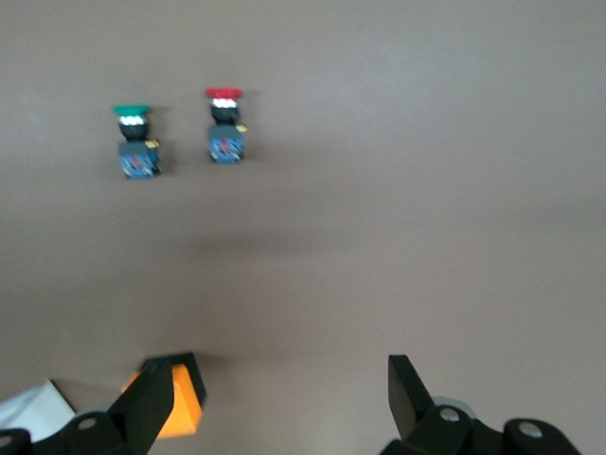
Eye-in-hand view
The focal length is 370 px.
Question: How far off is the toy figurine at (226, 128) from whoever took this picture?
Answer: 39.4 cm

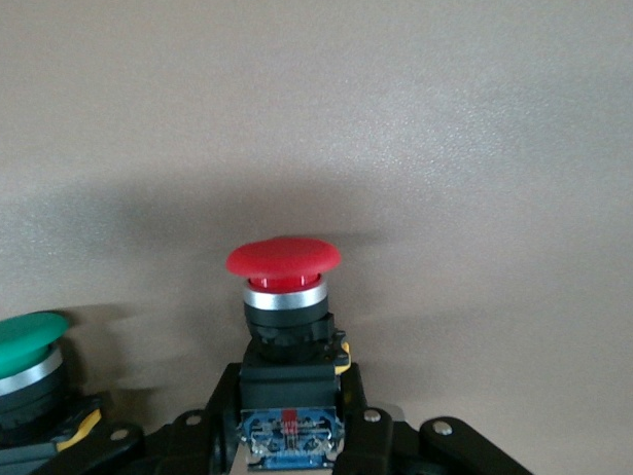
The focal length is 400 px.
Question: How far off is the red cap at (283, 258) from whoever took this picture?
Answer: 13.3 cm

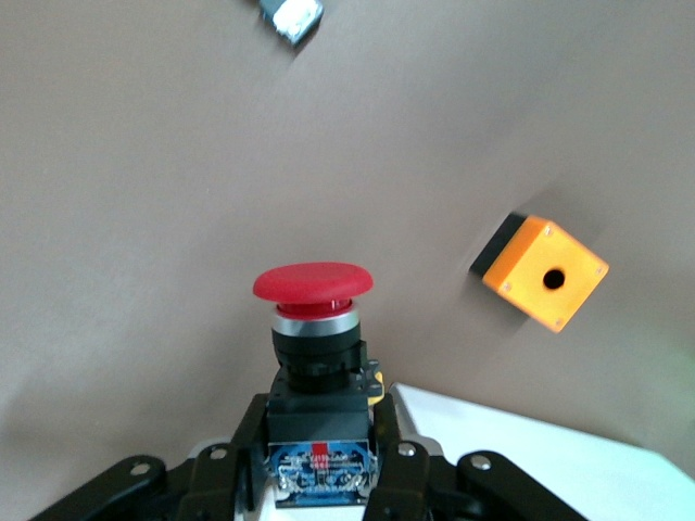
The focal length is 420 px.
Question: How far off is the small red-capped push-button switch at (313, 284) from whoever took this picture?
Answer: 13.5 cm

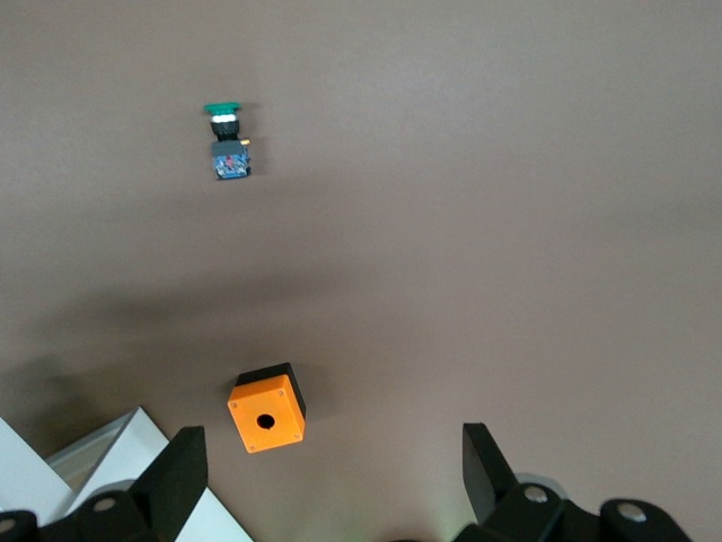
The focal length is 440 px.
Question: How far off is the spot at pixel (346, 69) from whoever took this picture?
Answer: 47.2 cm

